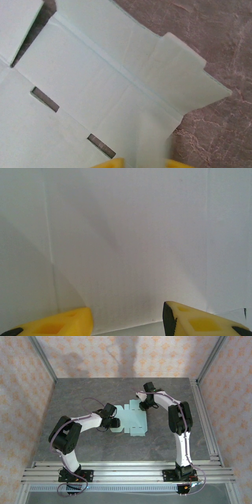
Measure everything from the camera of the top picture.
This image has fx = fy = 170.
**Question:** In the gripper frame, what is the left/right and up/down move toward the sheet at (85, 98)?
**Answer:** left: 33 millimetres; up: 29 millimetres

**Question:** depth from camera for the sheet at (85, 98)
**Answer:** approx. 103 millimetres

